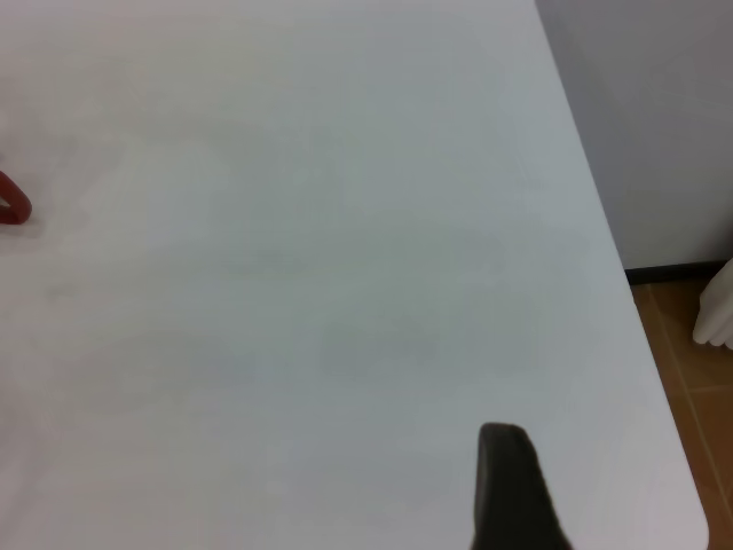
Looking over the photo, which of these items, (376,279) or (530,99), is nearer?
(376,279)

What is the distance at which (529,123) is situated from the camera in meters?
0.635

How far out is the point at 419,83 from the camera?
0.654 m

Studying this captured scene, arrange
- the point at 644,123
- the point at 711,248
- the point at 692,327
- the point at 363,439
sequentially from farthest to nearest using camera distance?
the point at 692,327 → the point at 711,248 → the point at 644,123 → the point at 363,439

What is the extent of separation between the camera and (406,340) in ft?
1.711

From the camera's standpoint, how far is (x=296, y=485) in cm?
46.5

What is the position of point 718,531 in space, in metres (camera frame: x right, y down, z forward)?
(0.765, 0.535, 1.499)

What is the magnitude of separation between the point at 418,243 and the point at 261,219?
13.0 centimetres

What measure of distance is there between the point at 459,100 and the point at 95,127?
0.324 m

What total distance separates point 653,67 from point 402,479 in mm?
799

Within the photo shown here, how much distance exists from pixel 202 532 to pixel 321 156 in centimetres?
31.8

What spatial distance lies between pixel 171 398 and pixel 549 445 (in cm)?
26.6

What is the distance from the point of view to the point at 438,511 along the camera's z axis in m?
0.461

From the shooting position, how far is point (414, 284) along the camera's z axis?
1.791 feet

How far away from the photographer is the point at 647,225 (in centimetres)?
143.5

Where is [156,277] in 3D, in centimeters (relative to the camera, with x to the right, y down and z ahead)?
(-15.7, -0.2, 53.8)

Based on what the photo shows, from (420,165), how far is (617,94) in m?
0.590

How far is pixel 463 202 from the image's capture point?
1.927ft

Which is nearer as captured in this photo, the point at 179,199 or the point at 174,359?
the point at 174,359

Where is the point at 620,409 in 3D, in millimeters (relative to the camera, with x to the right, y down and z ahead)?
(186, 92, 502)

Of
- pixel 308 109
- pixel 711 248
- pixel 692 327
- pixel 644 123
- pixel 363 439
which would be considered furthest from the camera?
pixel 692 327

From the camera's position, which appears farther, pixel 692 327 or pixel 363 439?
pixel 692 327

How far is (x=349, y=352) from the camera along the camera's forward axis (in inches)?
20.25
